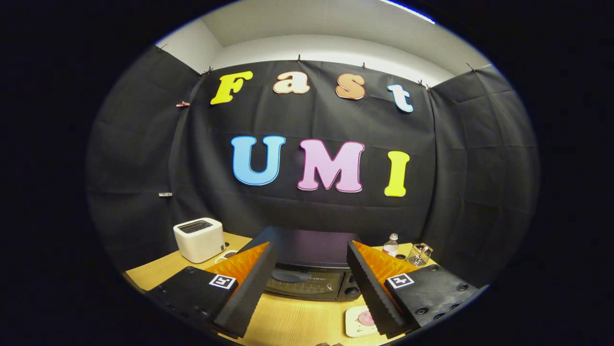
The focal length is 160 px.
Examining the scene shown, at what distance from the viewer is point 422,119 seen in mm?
859

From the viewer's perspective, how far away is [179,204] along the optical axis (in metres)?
0.78

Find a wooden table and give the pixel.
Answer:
[288, 321]

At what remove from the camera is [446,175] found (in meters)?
0.80

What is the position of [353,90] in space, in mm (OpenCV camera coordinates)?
(274, -665, 842)

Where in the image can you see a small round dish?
(227, 255)

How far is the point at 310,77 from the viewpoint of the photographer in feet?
2.69

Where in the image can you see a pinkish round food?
[366,317]

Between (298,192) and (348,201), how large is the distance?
274 mm

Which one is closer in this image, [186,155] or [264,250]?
[264,250]

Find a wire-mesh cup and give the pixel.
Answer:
(419, 254)

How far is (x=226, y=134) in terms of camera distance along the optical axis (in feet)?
2.62

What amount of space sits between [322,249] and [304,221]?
1.503 feet

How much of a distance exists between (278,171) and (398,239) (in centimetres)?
90.0

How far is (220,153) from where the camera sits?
31.42 inches

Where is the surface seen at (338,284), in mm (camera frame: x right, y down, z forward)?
(64, 282, 284)

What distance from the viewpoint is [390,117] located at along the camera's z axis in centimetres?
84.7

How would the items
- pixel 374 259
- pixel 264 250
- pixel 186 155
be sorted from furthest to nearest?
pixel 186 155 > pixel 264 250 > pixel 374 259

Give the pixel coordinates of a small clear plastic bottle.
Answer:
(391, 246)

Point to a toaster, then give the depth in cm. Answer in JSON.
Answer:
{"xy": [199, 240], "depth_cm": 41.2}

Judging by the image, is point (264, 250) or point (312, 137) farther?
point (312, 137)

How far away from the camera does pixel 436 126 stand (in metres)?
0.84

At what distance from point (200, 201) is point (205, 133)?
0.48m
